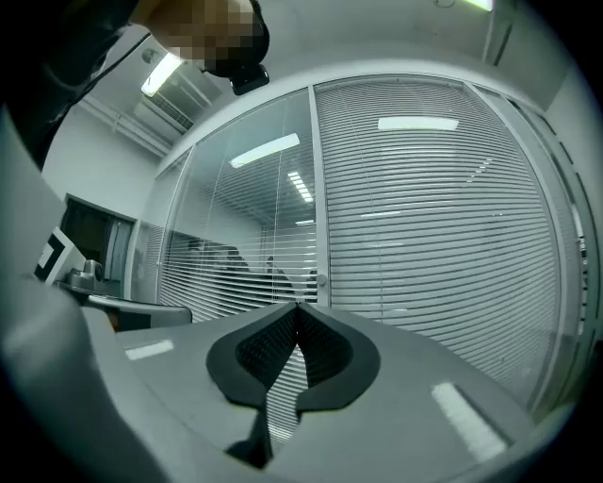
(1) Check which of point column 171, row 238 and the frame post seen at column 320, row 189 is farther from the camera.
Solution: point column 171, row 238
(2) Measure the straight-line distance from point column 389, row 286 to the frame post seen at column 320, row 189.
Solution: 37.2 cm
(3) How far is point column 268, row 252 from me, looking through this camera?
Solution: 51.5 cm
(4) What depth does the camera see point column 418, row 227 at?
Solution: 35.7 cm
